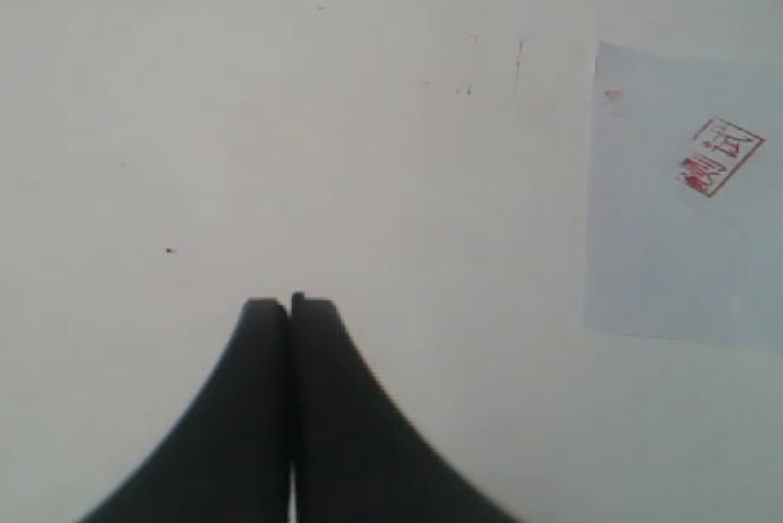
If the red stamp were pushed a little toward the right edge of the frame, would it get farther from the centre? yes
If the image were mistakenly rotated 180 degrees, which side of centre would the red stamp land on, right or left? left
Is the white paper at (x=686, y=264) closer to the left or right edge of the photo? right
